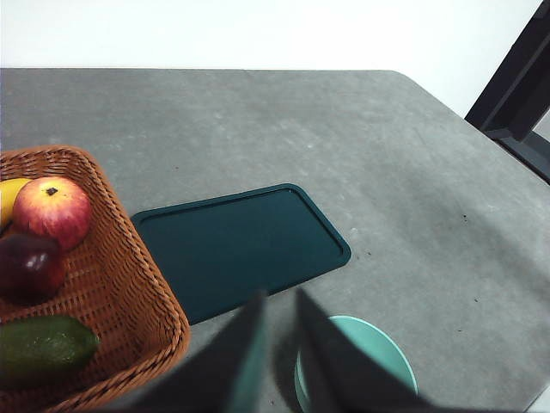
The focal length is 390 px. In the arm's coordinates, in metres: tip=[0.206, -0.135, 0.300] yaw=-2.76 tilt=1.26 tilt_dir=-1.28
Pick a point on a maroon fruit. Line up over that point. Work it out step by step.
Maroon fruit: at (30, 267)
Going straight down, the gripper lands: below the picture
Offset right in the picture ≈ -0.170 m
Offset up in the picture ≈ 0.151 m
Picture right, in the arm's axes = (cos(yaw), sin(yaw)) = (cos(-2.76), sin(-2.76)) = (-0.928, -0.372)
Picture up, in the arm's axes = (-sin(yaw), cos(yaw)) = (0.372, -0.928)
Move = offset right × picture right + offset up × picture up = -0.170 × (-0.928, -0.372) + 0.151 × (0.372, -0.928) = (0.214, -0.077) m
Target = tip + move = (0.206, -0.135) + (0.214, -0.077) = (0.420, -0.212) m
Distance to move = √(0.214² + (-0.077)²) = 0.227 m
Lined up before the move (within 0.02 m)? 0.227 ≥ 0.02, so no
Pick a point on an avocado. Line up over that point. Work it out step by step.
Avocado: at (44, 346)
Going straight down, the gripper lands: below the picture
Offset right in the picture ≈ -0.132 m
Offset up in the picture ≈ 0.087 m
Picture right, in the arm's axes = (cos(yaw), sin(yaw)) = (cos(-2.76), sin(-2.76)) = (-0.928, -0.372)
Picture up, in the arm's axes = (-sin(yaw), cos(yaw)) = (0.372, -0.928)
Move = offset right × picture right + offset up × picture up = -0.132 × (-0.928, -0.372) + 0.087 × (0.372, -0.928) = (0.155, -0.032) m
Target = tip + move = (0.206, -0.135) + (0.155, -0.032) = (0.361, -0.167) m
Distance to move = √(0.155² + (-0.032)²) = 0.158 m
Lined up before the move (within 0.02 m)? 0.158 ≥ 0.02, so no
